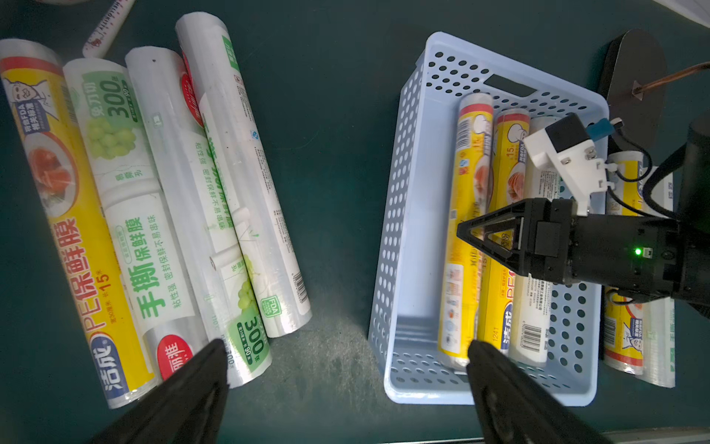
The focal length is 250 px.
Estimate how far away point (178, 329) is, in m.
0.215
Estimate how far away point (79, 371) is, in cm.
23.4
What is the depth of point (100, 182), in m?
0.208
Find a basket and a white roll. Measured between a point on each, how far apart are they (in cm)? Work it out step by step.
Basket: at (459, 68), depth ≈ 28.0 cm
White roll: at (230, 127), depth ≈ 23.3 cm
Gap in the image plane ≈ 24.8 cm
Depth gap = 28.0 - 23.3 = 4.7 cm
Straight-line distance = √(gap in the image plane² + depth gap²) = √(24.8² + 4.7²) = 25.2 cm
